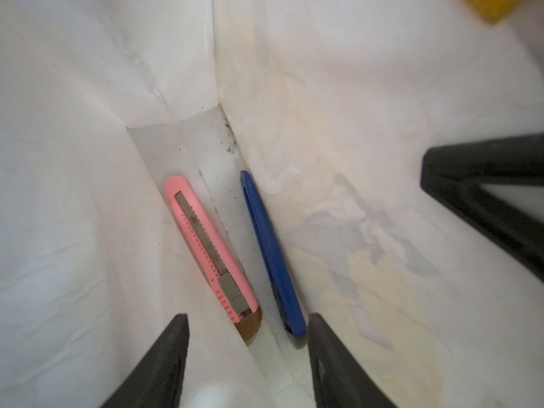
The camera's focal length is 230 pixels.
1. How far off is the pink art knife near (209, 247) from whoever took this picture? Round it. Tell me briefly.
Close to 0.21 m.
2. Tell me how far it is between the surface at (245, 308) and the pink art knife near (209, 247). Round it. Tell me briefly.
Roughly 0.06 m in a straight line.
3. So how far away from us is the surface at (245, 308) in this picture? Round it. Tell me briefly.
About 0.21 m.
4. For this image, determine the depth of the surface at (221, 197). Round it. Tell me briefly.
Estimated at 0.22 m.
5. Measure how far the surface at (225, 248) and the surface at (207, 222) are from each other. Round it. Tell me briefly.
About 0.03 m.
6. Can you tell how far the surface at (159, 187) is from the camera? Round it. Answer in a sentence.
The surface at (159, 187) sits about 0.21 m away.
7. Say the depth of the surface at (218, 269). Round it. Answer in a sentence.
I'd say 0.21 m.
